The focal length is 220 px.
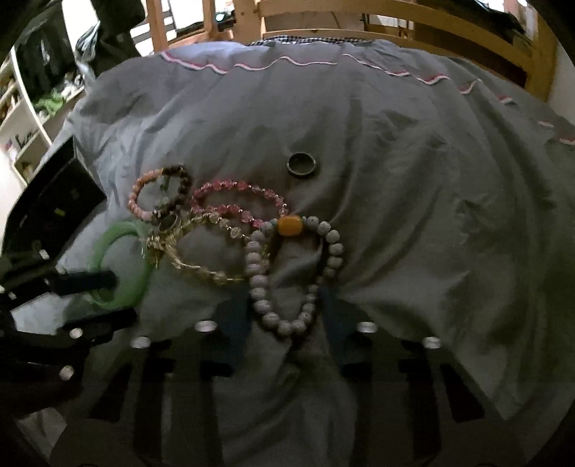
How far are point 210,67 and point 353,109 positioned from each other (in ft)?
0.989

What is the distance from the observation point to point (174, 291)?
121mm

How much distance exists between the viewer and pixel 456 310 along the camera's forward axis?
7.9cm

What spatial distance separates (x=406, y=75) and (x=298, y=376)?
36.3cm

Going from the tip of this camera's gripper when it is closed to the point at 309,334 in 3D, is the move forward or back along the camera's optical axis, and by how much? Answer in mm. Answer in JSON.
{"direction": "back", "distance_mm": 30}

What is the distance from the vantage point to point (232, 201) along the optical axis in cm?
15.4

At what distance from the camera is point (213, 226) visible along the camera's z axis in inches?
5.69

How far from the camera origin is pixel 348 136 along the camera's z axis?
153 mm

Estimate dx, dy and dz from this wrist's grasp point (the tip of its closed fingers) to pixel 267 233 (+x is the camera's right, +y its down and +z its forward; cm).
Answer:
(-1.3, -3.6, 0.2)

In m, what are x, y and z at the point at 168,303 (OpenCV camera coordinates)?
(-0.072, 0.043, 0.117)

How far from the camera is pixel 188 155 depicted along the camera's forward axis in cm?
18.1

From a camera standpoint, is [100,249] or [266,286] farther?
[100,249]

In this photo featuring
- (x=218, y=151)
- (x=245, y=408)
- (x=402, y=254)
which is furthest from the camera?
(x=218, y=151)

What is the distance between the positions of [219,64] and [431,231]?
0.429m

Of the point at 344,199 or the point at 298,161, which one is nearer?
the point at 344,199

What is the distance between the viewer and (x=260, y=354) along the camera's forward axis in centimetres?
9.1

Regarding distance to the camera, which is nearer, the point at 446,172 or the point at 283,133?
the point at 446,172

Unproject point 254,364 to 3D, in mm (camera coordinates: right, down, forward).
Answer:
(-15, 61, 88)

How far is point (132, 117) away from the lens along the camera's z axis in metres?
0.243

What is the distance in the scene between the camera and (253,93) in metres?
0.210

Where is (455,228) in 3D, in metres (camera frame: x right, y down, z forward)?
(0.098, -0.002, 0.102)

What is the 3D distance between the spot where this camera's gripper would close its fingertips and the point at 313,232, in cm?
3.9

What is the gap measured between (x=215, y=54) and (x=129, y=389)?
1.729 feet

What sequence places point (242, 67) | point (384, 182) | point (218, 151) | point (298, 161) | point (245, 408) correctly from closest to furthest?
point (245, 408) → point (384, 182) → point (298, 161) → point (218, 151) → point (242, 67)

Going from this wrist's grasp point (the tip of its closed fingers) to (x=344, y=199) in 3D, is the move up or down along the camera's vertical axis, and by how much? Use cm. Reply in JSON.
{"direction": "up", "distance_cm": 5.7}

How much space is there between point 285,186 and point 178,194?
3.56 inches

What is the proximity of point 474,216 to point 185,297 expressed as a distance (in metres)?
0.186
